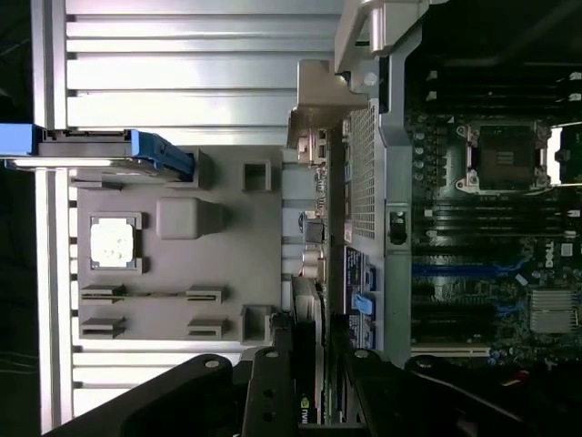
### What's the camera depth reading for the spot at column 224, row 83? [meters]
~0.383 m.

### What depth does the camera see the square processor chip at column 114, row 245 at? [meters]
~0.366 m.

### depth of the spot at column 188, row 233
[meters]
~0.241 m.

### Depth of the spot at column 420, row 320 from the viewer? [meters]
~0.371 m.

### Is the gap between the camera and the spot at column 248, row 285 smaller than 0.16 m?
No.

